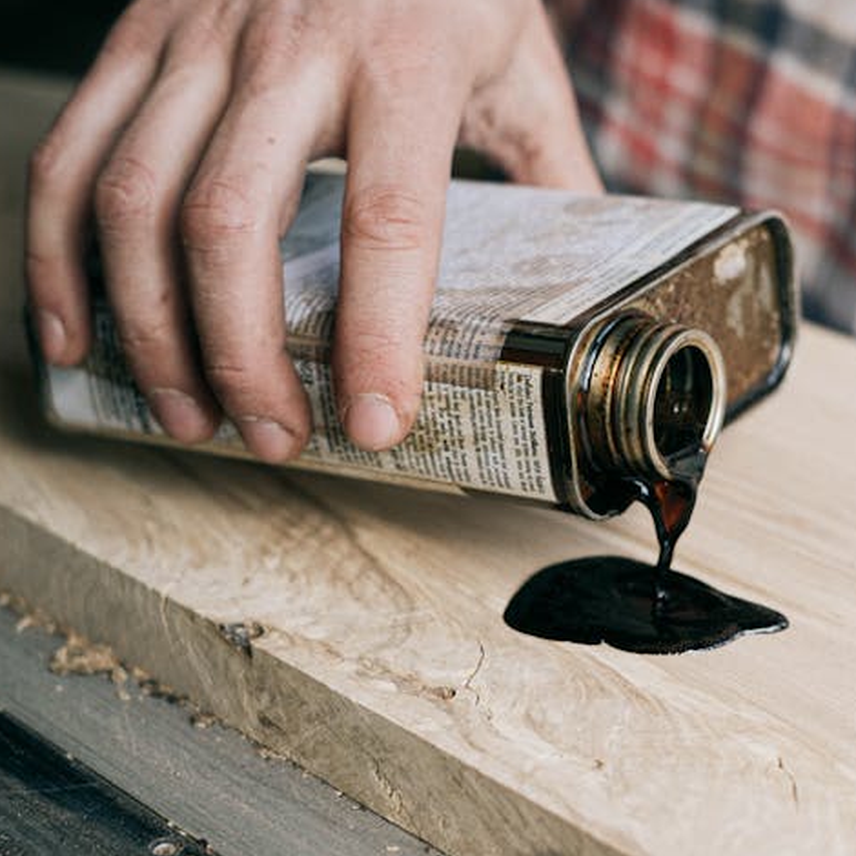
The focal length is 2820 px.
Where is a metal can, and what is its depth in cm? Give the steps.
Position in the image: (527, 341)
Endpoints: (46, 390), (794, 314)
Apparent size = sqrt((794 - 46)**2 + (390 - 314)**2) = 752 px
Actual size ~ 17.0 cm
Distance from the camera = focal length * actual size / apparent size = 2820 * 17.0 / 752 = 63.8 cm
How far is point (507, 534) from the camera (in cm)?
67.7
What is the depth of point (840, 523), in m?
0.683
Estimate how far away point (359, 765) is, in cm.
60.1
